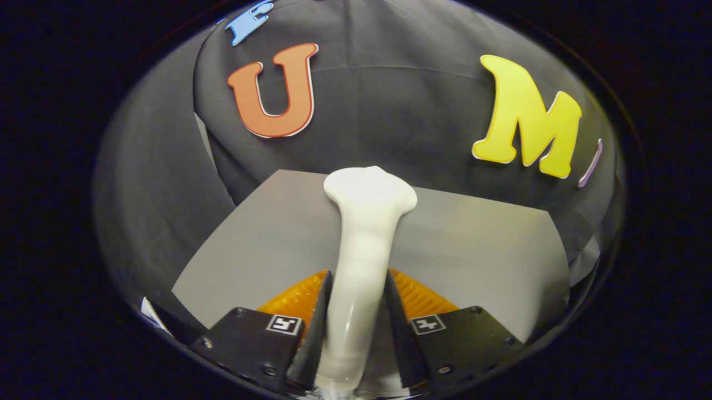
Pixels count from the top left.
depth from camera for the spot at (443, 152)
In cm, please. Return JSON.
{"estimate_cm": 35.2}
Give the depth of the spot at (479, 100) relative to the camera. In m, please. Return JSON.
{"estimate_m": 0.240}
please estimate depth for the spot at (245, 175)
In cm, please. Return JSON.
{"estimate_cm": 50.7}
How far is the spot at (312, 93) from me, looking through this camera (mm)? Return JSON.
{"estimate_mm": 307}
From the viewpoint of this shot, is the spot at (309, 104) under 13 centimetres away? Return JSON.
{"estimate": false}
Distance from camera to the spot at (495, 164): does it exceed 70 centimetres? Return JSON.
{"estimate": false}
